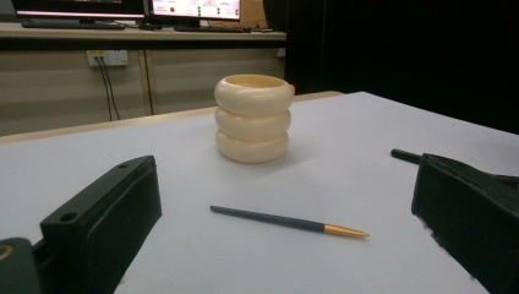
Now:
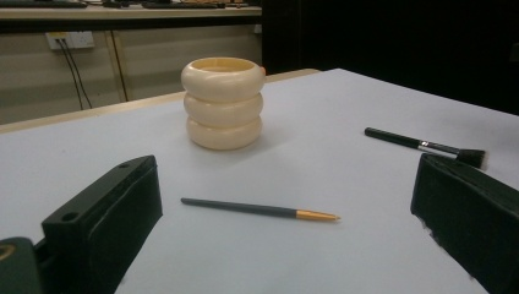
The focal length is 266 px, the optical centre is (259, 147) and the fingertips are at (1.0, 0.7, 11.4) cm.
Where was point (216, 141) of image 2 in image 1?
[243, 154]
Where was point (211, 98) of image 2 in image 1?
[242, 112]
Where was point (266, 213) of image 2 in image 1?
[294, 226]
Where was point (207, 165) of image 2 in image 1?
[235, 177]
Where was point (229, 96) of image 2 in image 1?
[260, 110]
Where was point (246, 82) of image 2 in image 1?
[277, 98]
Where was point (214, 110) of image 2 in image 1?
[244, 124]
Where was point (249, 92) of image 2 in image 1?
[278, 108]
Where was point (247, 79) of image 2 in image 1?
[278, 94]
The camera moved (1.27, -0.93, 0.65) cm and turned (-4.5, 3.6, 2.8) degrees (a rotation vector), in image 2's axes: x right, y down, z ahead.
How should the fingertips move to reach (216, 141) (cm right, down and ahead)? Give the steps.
In image 1: (243, 154)
Lens distortion: small, but the parallax is too slight for a reliable depth
Estimated depth ≈ 32.6 cm
Right of the camera = (x − centre x) × depth ÷ focal length = (216 − 259) × 32.6 ÷ 266 = -5.3 cm
Down from the camera = (y − centre y) × depth ÷ focal length = (141 − 147) × 32.6 ÷ 266 = -0.7 cm
Offset = (right, down, depth) − fingertips = (-5.3, -0.7, 32.6) − (1.0, 0.7, 11.4) = (-6.3, -1.4, 21.2) cm
If I closed now, would that point be between the fingertips? no
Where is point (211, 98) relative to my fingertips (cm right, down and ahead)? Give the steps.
In image 1: (242, 112)
Lens distortion: small
Corrected for the turn = (242, 112) rotated by (4.5, -3.6, -2.8) degrees = (223, 92)
Shift in x = 223 − 211 = 12 px
Pixels from centre = 223 − 259 = -36 px
Depth = (focal length × move right − pixels from centre × move ahead) ÷ shift = (266 × 1.27 − (-36) × 0.65) ÷ 12 = (337.82 − (-23.4)) ÷ 12 = 361.22 ÷ 12 = 30.1 cm
Right of the camera = (x − centre x) × depth ÷ focal length = (211 − 259) × 30.1 ÷ 266 = -5.4 cm
Down from the camera = (y − centre y) × depth ÷ focal length = (98 − 147) × 30.1 ÷ 266 = -5.5 cm
Offset = (right, down, depth) − fingertips = (-5.4, -5.5, 30.1) − (1.0, 0.7, 11.4) = (-6.4, -6.2, 18.7) cm
If I closed now, would that point be between the fingertips? no
